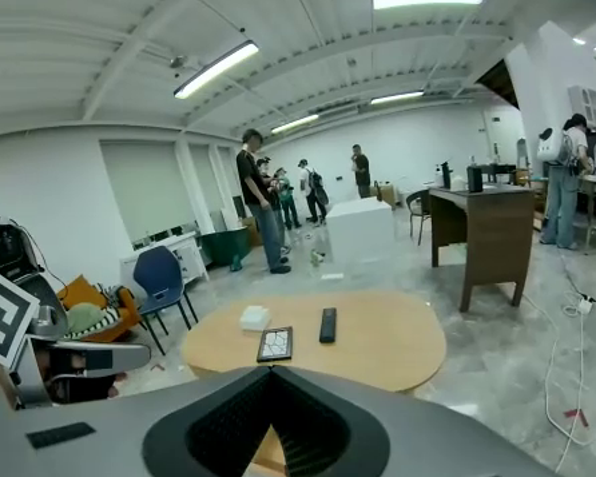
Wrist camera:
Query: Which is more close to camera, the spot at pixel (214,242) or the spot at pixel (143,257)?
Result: The spot at pixel (143,257)
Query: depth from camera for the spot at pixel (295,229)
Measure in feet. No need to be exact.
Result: Roughly 18 ft
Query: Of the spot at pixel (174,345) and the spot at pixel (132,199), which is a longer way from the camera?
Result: The spot at pixel (132,199)
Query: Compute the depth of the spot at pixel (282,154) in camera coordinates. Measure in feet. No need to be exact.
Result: Roughly 19 ft
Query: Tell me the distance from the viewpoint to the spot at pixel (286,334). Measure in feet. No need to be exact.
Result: Roughly 2 ft
